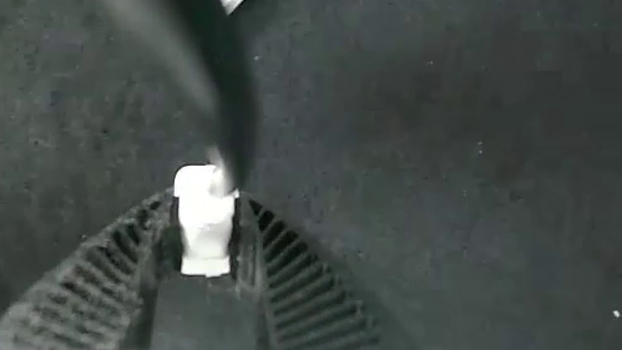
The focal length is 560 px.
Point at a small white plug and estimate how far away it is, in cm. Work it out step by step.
Pixel: (207, 224)
Edge pixels: (178, 220), (232, 220)
Size in pixels = 232 - 178 = 54 px
Physical size ~ 1.2 cm
Depth = focal length * physical size / size in pixels = 560 * 1.2 / 54 = 12.4 cm
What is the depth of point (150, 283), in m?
0.104
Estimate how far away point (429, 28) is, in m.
0.205
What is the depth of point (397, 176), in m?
0.210
